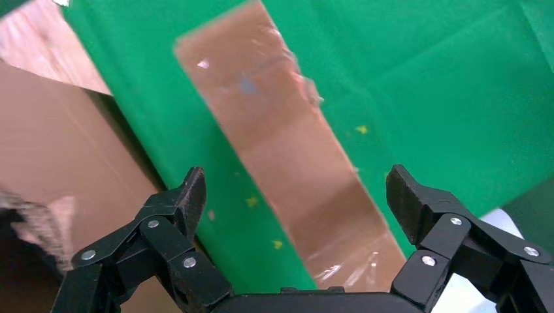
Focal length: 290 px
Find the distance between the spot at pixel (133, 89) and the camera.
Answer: 34.1 cm.
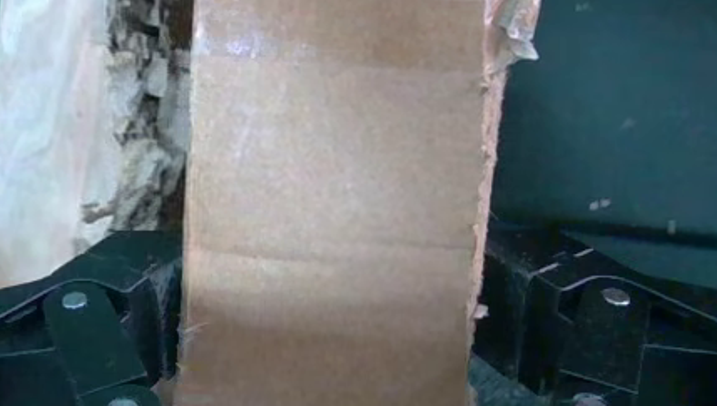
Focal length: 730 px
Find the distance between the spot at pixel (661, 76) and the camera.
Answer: 33.6 cm.
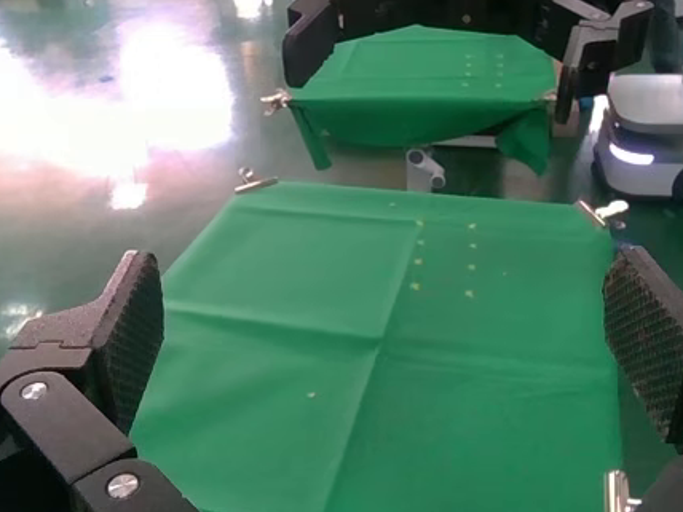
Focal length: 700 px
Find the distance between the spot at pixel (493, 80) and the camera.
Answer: 162.5 cm.
